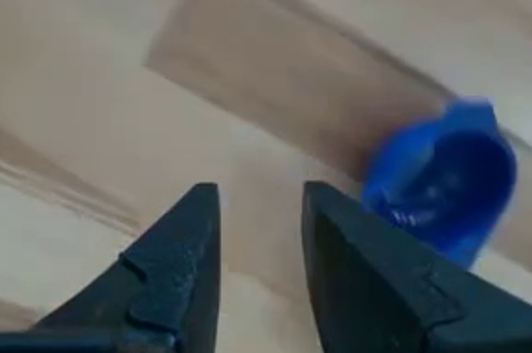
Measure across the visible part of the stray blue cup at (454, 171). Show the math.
True span ≈ 4.9 cm
Edges: (392, 134), (506, 202)
Span in pixels = √((506 - 392)² + (202 - 134)²) = 133 px
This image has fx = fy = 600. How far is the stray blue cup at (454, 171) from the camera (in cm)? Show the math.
Depth = focal length · true span / span in pixels = 600 · 4.9 / 133 = 22.1 cm
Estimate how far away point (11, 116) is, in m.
0.171
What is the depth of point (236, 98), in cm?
19.0
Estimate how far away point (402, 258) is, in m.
0.075
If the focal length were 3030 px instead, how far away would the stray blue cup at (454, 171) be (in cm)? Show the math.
Depth = focal length · true span / span in pixels = 3030 · 4.9 / 133 = 111.6 cm
